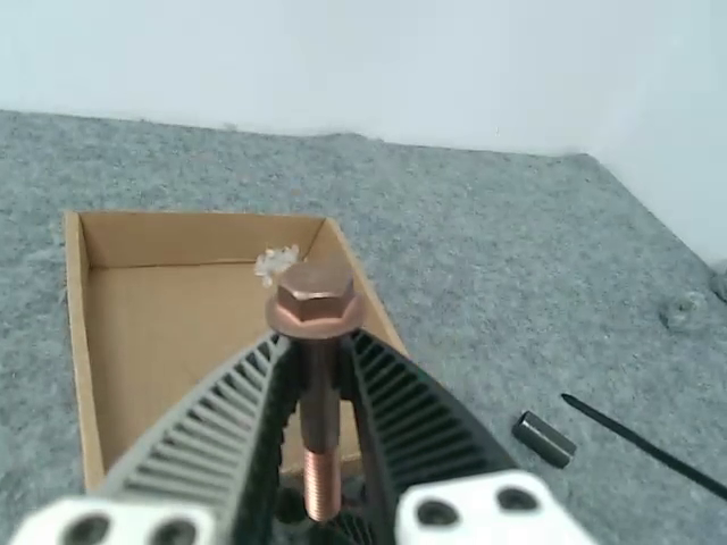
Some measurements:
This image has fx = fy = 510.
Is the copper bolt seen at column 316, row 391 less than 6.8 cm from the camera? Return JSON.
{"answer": false}

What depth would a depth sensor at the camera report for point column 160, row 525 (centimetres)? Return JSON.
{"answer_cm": 6.8}

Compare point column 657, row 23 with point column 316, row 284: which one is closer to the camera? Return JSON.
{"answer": "point column 316, row 284"}

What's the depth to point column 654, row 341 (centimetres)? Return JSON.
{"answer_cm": 44.5}

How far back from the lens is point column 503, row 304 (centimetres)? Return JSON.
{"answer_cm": 40.8}

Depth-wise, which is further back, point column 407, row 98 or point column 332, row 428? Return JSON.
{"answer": "point column 407, row 98"}

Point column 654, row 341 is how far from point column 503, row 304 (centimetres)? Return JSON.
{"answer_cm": 14.9}

